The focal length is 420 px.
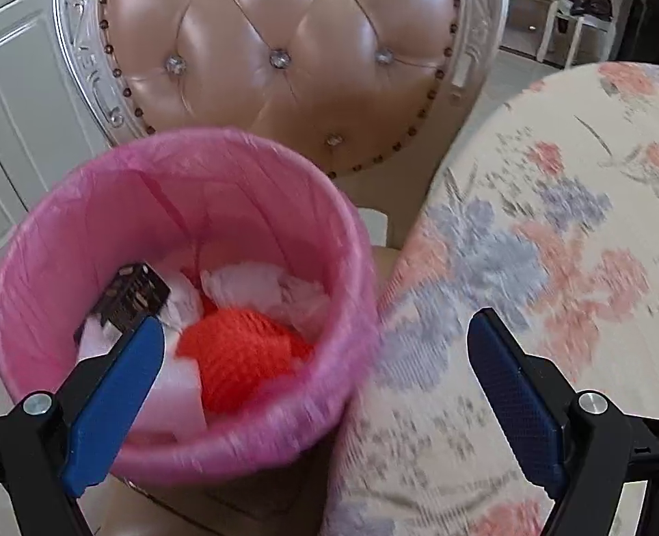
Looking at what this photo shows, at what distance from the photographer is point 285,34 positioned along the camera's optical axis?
0.397 m

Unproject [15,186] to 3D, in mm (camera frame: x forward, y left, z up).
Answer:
(1032, 981, 216)

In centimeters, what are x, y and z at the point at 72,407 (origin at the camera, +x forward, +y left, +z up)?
(7.1, 5.2, -3.1)

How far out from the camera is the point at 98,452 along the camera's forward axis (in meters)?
0.072

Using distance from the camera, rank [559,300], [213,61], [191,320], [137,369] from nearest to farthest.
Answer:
[137,369] → [559,300] → [191,320] → [213,61]

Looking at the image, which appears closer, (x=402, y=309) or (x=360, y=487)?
(x=360, y=487)

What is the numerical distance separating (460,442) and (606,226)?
0.710 feet

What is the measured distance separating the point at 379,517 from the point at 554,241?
22.4 cm

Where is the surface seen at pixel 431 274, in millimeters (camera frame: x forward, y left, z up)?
(268, -66, -5)

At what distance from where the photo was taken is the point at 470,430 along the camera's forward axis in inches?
8.12

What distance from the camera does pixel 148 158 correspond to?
0.957ft

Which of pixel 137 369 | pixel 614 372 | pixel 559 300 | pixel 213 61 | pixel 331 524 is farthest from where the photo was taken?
pixel 213 61

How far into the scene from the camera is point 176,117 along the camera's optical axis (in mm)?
467

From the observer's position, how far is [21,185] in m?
1.051

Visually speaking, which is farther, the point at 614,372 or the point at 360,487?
the point at 614,372

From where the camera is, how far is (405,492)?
0.617 feet

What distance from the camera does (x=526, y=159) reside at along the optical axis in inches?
13.39

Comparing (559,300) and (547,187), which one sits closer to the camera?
(559,300)

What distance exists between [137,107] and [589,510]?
0.549 meters

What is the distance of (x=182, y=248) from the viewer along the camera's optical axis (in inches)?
14.83

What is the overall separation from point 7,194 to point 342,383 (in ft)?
4.336

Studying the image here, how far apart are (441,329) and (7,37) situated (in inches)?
49.86

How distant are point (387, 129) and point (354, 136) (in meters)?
0.043
